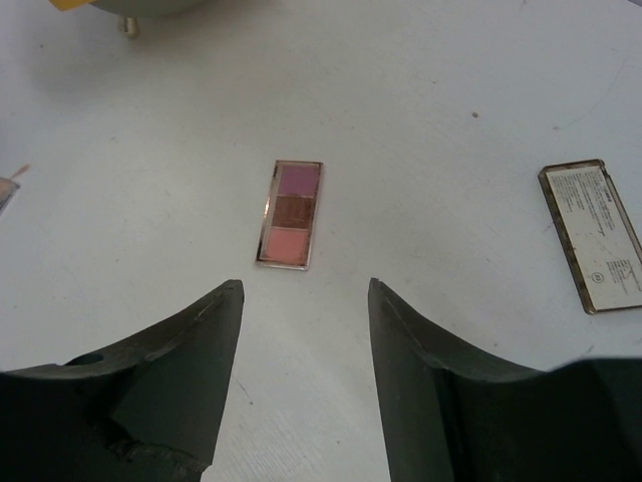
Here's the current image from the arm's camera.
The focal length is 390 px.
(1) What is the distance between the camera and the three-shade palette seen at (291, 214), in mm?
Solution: approx. 356 millimetres
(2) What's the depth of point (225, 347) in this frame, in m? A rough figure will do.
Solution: approx. 0.13 metres
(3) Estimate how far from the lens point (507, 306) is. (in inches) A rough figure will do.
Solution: approx. 12 inches
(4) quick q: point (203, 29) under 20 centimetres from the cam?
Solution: no
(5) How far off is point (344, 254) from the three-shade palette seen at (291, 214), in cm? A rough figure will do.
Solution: approx. 6 centimetres
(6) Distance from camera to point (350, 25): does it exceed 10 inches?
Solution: yes
